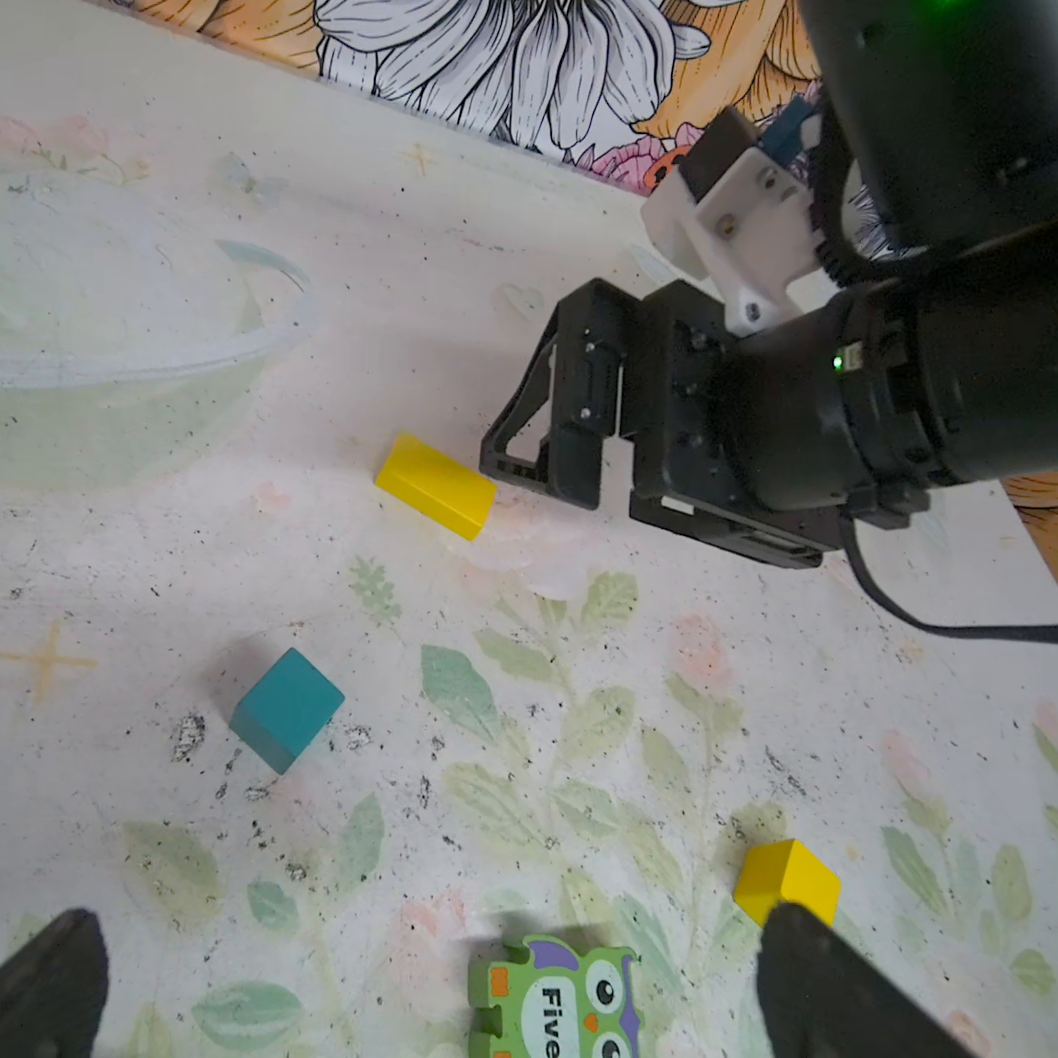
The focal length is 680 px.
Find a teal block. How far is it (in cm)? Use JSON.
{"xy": [284, 710], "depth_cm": 25.7}
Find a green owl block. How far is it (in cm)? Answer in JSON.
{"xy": [557, 1023], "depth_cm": 25.8}
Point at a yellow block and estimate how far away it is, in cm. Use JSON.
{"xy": [424, 477], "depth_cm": 35.5}
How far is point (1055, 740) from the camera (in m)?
0.497
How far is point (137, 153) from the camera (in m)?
0.399
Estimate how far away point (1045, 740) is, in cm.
49.3
